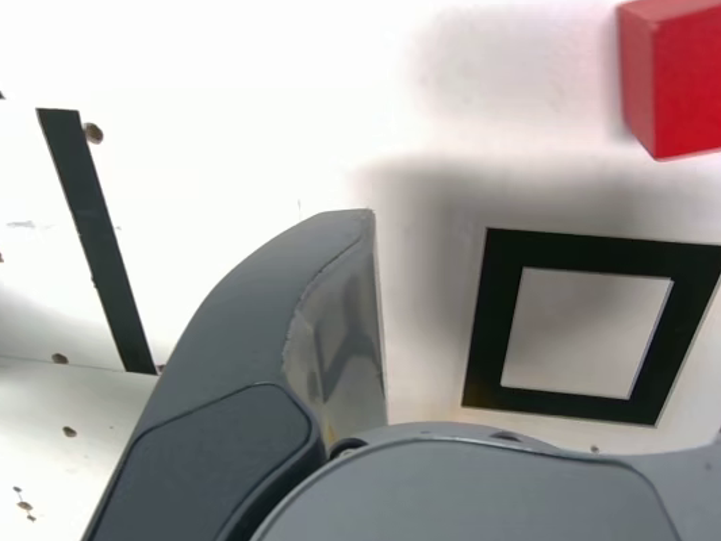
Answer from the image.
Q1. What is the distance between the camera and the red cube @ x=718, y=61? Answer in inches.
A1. 5.4 inches

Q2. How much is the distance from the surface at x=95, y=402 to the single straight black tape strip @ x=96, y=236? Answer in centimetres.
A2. 12.5 centimetres

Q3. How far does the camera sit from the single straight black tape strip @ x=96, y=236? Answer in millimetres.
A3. 252 millimetres

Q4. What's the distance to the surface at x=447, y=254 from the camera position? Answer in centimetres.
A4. 22.8 centimetres

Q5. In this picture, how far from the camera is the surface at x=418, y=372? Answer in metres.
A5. 0.267 metres

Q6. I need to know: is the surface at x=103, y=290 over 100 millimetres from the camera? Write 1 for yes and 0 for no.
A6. 1

